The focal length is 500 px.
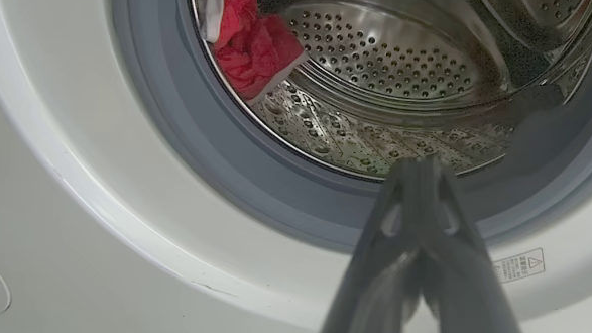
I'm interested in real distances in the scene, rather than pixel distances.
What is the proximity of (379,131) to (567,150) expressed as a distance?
0.406m

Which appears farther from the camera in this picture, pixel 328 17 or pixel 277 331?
pixel 328 17

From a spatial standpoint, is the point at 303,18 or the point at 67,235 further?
the point at 303,18

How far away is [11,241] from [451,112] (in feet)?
1.755

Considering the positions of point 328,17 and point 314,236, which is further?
point 328,17

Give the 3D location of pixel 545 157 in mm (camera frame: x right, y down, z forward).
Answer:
(185, -5, 345)

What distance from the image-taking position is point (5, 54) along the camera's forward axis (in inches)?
14.49

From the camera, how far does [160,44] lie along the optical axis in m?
0.347

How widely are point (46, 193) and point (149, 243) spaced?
7.9 centimetres

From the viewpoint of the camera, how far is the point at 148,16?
33.7 centimetres

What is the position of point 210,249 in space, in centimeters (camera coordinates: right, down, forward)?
(-6.7, 6.8, 44.1)

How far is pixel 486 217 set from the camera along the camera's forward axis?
1.155 feet

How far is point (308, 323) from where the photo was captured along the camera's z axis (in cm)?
43.9

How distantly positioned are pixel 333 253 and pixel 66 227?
20.3 centimetres

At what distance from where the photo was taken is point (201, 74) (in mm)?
416

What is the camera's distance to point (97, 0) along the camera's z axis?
0.340 m

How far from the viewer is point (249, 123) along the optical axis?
0.442 m

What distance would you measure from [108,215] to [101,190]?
0.065ft

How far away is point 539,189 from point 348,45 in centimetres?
43.9

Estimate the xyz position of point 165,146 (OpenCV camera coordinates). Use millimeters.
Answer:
(-90, -14, 393)

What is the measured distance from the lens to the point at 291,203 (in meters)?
0.398
